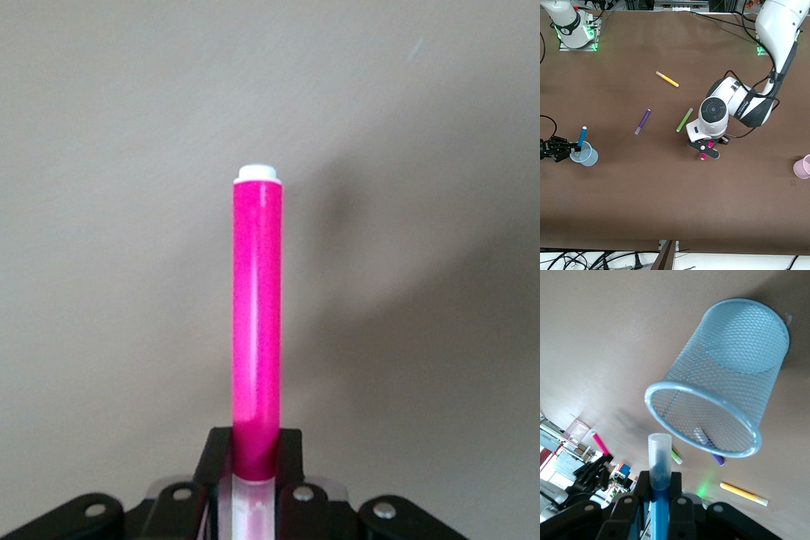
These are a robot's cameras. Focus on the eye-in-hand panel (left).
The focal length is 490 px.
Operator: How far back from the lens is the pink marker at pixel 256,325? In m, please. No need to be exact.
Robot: 0.15 m
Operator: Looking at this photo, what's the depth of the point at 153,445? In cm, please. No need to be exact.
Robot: 25 cm
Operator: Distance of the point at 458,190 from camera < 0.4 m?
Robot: yes
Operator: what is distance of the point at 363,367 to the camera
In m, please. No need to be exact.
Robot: 0.23 m
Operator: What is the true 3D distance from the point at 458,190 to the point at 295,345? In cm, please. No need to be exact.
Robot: 10 cm
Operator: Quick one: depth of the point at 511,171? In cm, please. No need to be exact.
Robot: 20 cm
